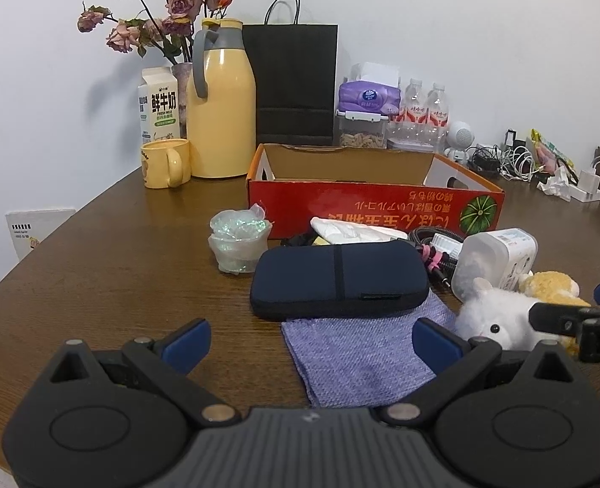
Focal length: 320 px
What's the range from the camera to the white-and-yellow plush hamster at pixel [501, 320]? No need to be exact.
about 7 inches
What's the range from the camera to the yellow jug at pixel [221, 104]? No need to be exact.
about 21 inches
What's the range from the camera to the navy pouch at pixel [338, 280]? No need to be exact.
about 9 inches
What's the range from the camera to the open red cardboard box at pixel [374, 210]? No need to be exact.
about 14 inches
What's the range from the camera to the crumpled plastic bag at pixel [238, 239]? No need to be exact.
about 11 inches
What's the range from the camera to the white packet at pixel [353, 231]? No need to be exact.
about 12 inches
